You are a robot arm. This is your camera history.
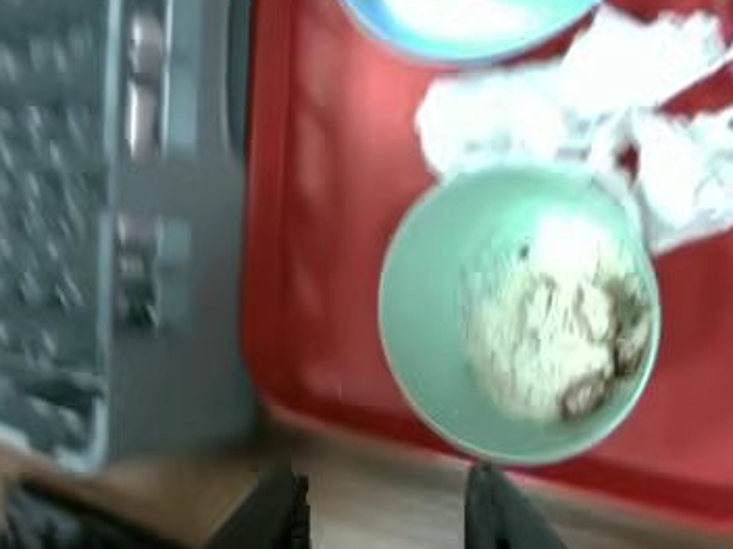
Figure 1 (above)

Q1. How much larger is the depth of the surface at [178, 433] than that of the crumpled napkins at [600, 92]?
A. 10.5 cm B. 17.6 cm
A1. A

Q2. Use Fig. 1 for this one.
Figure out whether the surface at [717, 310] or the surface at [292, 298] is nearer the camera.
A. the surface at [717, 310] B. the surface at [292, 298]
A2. A

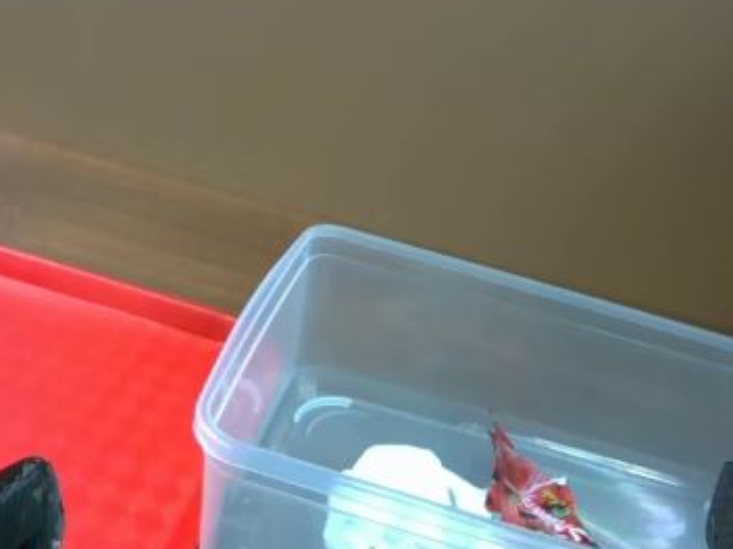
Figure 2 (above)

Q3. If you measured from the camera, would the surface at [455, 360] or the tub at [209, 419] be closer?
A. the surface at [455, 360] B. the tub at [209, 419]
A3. B

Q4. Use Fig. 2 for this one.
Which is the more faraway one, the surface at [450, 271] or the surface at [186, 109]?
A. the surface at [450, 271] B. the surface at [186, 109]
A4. B

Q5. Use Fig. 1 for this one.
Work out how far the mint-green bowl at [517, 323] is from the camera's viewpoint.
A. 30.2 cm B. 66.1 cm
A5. A

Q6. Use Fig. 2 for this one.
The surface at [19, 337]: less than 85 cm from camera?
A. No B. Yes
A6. B

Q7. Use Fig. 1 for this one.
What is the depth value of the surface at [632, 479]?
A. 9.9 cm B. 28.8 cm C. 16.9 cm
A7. B

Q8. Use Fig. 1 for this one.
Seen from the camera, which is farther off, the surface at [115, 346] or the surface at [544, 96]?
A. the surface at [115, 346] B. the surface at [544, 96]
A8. A

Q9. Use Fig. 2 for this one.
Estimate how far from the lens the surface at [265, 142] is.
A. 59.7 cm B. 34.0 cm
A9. A

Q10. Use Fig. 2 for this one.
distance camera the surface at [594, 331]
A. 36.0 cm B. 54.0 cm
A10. A

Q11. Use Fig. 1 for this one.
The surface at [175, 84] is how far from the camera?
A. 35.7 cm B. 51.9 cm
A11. A

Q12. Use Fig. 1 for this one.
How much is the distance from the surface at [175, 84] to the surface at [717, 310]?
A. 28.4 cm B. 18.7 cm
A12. A

